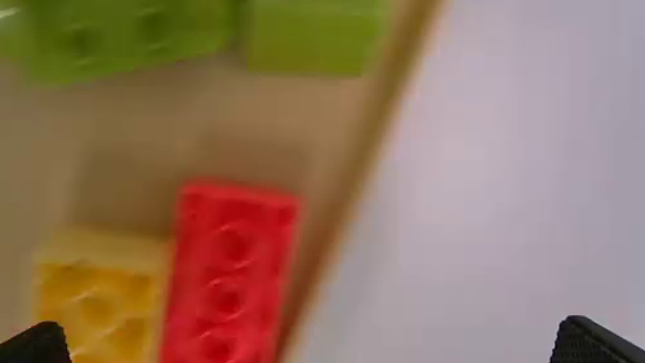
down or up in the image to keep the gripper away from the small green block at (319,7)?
down
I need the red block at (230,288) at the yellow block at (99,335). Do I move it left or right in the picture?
left
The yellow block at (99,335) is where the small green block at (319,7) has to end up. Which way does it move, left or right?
left
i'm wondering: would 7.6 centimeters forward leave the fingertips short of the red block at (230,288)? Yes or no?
no
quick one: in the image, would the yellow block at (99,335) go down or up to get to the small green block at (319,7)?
up
